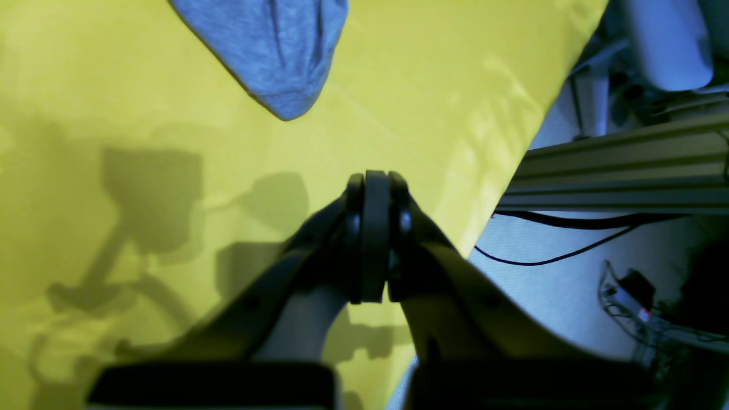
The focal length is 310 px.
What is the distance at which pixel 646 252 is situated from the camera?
1.39 metres

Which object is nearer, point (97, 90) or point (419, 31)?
point (97, 90)

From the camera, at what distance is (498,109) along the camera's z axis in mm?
262

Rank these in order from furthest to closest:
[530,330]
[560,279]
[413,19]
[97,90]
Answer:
[560,279], [413,19], [97,90], [530,330]

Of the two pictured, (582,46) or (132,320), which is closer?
(132,320)

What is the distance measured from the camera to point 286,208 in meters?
0.20

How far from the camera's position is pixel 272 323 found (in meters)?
0.06

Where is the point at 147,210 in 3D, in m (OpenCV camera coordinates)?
(-0.127, 0.001, 0.175)

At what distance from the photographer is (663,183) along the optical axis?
256mm

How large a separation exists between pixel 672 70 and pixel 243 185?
1.17 m

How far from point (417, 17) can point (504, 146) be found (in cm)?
12.5

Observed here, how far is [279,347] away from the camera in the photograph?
61 millimetres

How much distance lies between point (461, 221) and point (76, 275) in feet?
0.81

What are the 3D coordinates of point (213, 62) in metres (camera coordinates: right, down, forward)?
(-0.093, -0.087, 0.183)

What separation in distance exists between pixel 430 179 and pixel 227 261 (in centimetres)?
15.3

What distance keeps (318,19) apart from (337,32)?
1.4 centimetres

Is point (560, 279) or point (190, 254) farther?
point (560, 279)

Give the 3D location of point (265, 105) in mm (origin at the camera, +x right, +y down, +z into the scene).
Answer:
(-64, -63, 190)

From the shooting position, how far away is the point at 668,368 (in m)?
1.47

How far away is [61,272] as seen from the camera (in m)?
0.16

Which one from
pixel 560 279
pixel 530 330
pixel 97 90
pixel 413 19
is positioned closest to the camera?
pixel 530 330

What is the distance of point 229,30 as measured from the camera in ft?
0.58

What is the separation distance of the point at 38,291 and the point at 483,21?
0.35 metres
